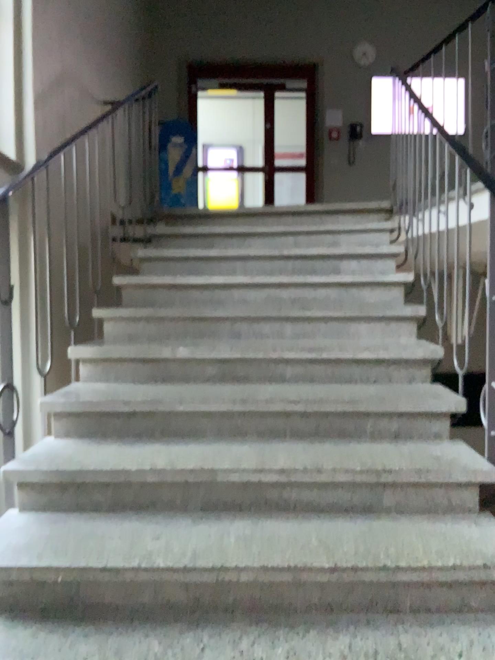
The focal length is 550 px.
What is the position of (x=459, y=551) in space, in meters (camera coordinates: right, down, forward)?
(0.60, 0.65, 1.55)

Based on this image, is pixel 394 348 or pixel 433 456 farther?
pixel 394 348

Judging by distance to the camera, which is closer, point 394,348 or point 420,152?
point 394,348

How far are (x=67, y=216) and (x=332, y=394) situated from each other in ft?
6.26

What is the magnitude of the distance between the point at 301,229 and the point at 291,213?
0.23 meters

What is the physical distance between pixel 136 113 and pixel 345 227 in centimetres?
153

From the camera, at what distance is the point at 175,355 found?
96.1 inches

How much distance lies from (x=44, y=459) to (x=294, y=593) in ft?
3.11

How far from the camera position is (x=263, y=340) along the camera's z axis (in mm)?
2533

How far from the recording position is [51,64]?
2998mm

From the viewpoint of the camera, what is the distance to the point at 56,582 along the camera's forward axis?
1557mm

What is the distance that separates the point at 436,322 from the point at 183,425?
1.13m

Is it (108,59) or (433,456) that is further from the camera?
(108,59)

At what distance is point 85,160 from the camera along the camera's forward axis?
10.3ft

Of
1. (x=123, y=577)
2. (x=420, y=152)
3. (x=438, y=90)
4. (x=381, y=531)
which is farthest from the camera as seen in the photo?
(x=438, y=90)

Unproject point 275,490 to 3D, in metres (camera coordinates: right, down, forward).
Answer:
(0.10, 0.56, 1.83)

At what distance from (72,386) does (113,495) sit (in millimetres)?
592

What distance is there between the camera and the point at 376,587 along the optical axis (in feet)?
5.06

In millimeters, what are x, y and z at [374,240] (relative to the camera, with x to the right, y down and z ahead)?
(780, -508, 3373)

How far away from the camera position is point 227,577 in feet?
5.02

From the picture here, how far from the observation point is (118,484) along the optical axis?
1.84 m

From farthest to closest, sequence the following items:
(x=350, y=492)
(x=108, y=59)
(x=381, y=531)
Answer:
(x=108, y=59), (x=350, y=492), (x=381, y=531)

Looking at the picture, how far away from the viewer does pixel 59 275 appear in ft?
10.3
